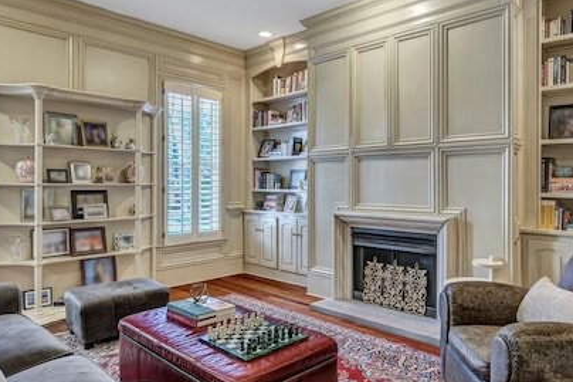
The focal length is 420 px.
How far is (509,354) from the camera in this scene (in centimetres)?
171

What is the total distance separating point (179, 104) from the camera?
5.30 meters

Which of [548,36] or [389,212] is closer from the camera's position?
[548,36]

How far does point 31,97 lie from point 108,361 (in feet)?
8.45

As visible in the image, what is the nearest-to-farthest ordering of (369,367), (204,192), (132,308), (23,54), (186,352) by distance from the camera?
(186,352), (369,367), (132,308), (23,54), (204,192)

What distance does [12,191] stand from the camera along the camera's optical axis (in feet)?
13.6

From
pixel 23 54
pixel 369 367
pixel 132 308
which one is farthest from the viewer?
pixel 23 54

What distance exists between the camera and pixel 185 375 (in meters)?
2.10

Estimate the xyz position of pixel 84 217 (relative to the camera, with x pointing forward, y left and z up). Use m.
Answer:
(4.41, 1.98, -0.26)

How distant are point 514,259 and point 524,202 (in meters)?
0.48

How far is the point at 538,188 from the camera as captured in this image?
3.22 m

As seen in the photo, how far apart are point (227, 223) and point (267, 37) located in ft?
8.17

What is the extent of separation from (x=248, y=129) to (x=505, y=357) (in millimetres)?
4769

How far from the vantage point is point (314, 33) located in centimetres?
466

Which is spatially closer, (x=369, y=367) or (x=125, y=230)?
(x=369, y=367)

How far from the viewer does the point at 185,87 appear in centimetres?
537

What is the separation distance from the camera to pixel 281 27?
4973mm

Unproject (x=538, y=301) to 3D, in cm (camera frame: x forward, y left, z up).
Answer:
(218, -138, -60)

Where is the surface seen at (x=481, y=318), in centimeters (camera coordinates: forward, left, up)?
(235, -113, -74)

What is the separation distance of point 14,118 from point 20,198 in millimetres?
730

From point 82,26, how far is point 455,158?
156 inches

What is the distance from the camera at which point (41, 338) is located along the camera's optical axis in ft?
7.81

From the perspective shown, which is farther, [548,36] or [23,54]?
[23,54]
